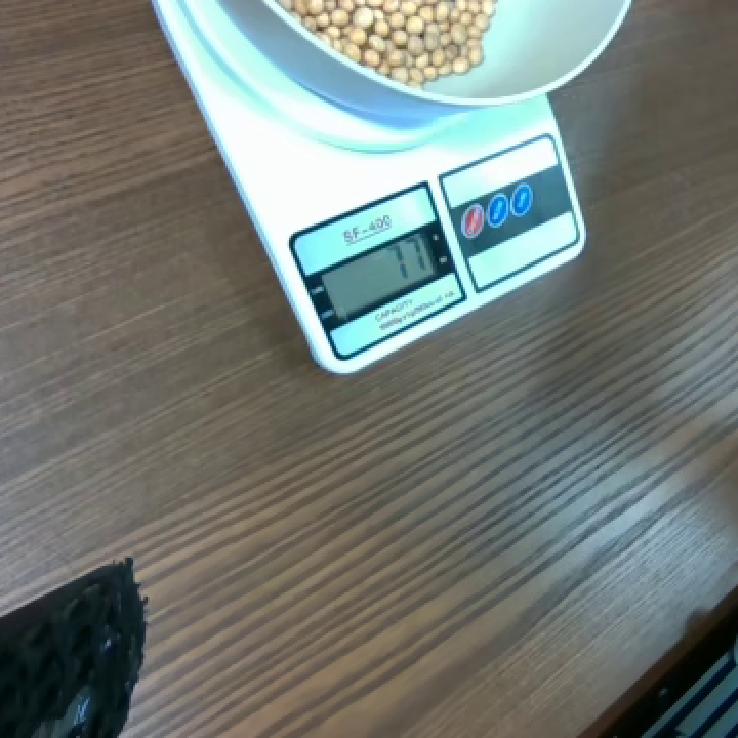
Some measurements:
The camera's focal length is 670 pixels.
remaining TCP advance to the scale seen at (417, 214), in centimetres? Approximately 21.4 cm
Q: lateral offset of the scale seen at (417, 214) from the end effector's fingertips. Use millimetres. Left 21 mm
